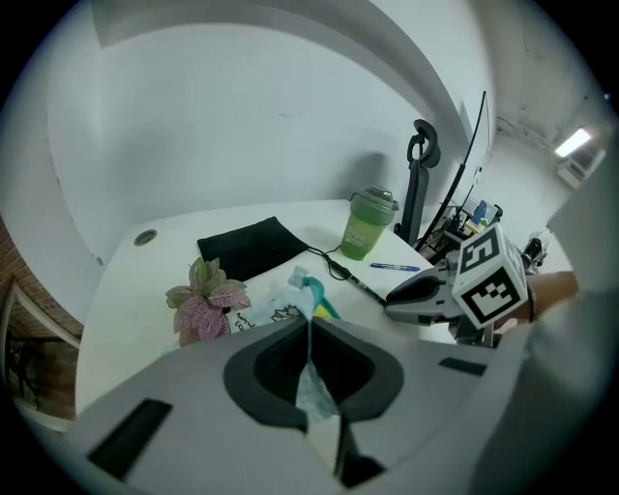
What is the direct line distance between the surface at (265, 232) and the surface at (215, 140) in inches? Tell me briefly. Answer: 12.6 inches or so.
What is the direct line distance between the surface at (200, 208) and the surface at (351, 203) in inches? Tell me briefly. Answer: 18.2 inches or so.
What is the direct line distance between the surface at (410, 322) and the surface at (239, 266) in inches? Tell me briefly. Answer: 11.4 inches or so.
Give me the depth of the surface at (410, 322). Report lengths in inches. Tell me briefly. Answer: Maybe 6.9 inches.
At what distance from the camera does the surface at (215, 140) appear in inches? Tell me briefly. Answer: The surface at (215, 140) sits about 12.6 inches away.
depth from camera for the surface at (235, 144)
Report lengths in inches. Tell me briefly. Answer: Roughly 14.0 inches from the viewpoint.
